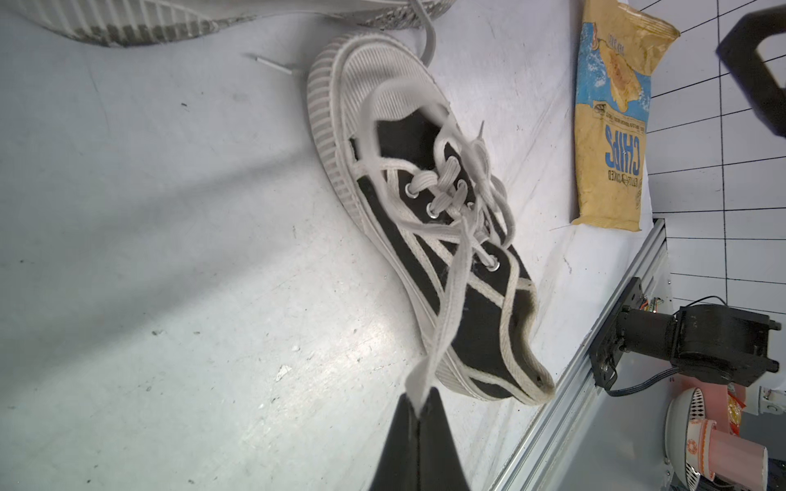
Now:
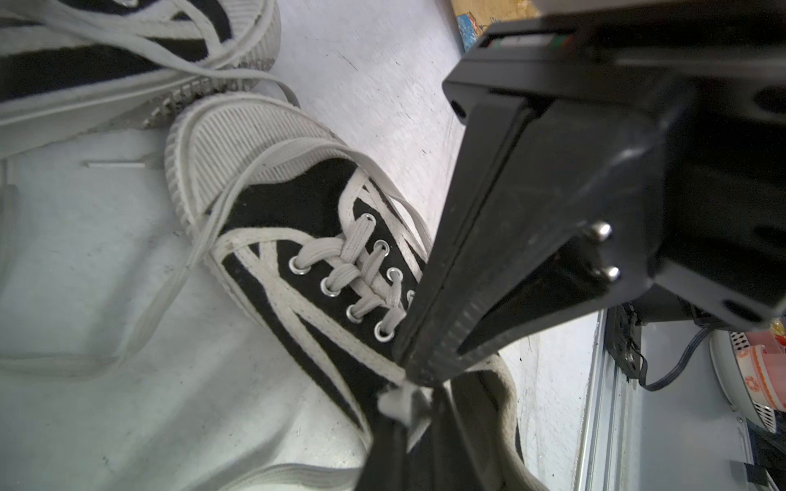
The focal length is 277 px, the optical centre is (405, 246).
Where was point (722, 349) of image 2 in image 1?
[680, 407]
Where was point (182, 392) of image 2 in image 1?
[336, 212]
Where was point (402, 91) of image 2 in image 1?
[519, 69]
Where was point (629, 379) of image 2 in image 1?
[596, 385]
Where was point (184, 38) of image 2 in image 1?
out of view
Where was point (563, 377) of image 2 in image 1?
[550, 353]
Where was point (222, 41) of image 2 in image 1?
out of view
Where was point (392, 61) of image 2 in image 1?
[521, 41]
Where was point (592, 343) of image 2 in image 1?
[580, 343]
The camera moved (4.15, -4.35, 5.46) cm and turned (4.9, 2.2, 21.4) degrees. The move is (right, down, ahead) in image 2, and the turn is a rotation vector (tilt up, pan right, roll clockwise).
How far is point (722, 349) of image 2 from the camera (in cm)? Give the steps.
Match in image 1: (680, 407)
Lens distortion: small, but non-square pixels can throw off triangulation
Depth by eye ≈ 52.1 cm
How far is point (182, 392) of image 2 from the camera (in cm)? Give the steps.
Match in image 1: (336, 212)
Lens distortion: small, but non-square pixels can throw off triangulation
Depth by eye ≈ 11.3 cm
